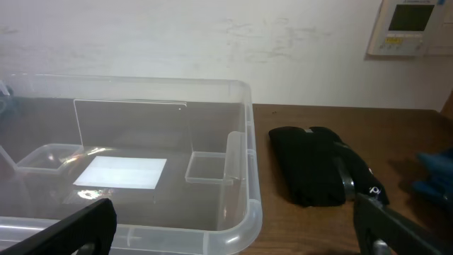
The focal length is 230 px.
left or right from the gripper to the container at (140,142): left
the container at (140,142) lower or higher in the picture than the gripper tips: higher
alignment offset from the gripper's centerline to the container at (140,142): left by 15.2 cm / down by 12.4 cm
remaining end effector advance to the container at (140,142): 28.9 cm
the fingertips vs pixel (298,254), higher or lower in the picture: higher
